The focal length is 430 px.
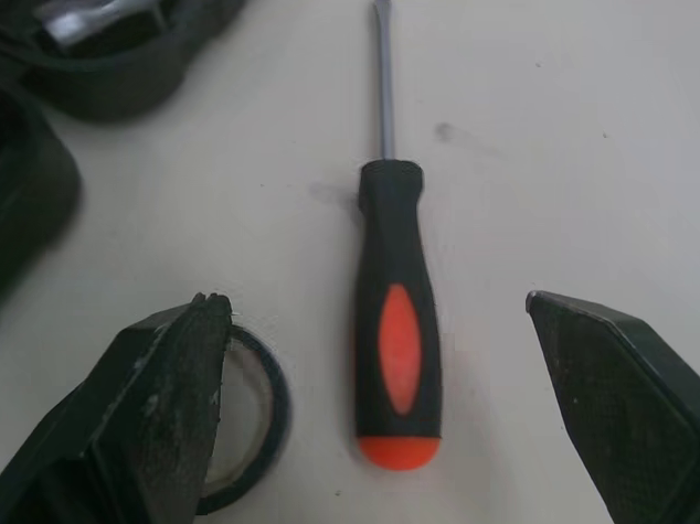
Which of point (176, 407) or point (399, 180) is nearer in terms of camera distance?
point (176, 407)

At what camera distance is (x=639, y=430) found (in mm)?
64

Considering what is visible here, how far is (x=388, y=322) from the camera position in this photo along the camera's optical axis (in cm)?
11.8

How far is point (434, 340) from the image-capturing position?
119mm

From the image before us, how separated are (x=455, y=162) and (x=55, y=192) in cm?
13.3

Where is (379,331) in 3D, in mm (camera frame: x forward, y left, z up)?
(118, -8, -19)

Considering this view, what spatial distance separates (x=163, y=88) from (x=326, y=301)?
0.312 feet

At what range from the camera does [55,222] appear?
0.131 meters

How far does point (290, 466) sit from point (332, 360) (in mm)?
31

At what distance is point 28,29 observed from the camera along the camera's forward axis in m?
0.140

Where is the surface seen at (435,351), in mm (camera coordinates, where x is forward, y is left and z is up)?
(118, -23, -24)

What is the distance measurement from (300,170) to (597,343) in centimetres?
11.5

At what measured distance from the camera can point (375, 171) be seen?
5.46 inches

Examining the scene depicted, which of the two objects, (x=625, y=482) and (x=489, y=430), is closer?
(x=625, y=482)

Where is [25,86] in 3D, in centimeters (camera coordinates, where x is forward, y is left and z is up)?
(14.2, 10.7, 5.8)

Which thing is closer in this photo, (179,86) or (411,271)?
(411,271)

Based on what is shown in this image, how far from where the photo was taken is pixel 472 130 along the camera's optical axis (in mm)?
171

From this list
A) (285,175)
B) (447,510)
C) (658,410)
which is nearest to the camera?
(658,410)

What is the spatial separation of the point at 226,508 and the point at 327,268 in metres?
0.075

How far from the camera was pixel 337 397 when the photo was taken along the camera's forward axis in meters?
0.128

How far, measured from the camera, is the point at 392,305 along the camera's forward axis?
0.120 m

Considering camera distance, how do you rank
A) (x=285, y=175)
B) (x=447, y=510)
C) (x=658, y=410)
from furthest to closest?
(x=285, y=175) → (x=447, y=510) → (x=658, y=410)

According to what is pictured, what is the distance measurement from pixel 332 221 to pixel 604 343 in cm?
9.9
